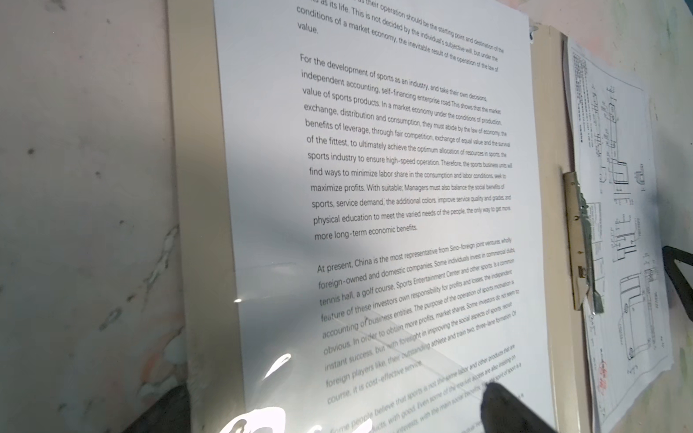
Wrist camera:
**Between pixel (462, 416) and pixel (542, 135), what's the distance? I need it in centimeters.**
It's about 19.5 centimeters.

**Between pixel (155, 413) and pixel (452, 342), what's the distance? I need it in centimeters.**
It's about 14.1 centimeters.

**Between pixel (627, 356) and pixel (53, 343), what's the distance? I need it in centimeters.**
It's about 44.6 centimeters.

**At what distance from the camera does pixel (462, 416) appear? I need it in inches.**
Roughly 6.6 inches from the viewpoint.

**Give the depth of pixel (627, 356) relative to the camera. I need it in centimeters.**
It's about 30.9 centimeters away.

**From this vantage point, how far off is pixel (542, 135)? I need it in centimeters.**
23.3 centimeters from the camera.

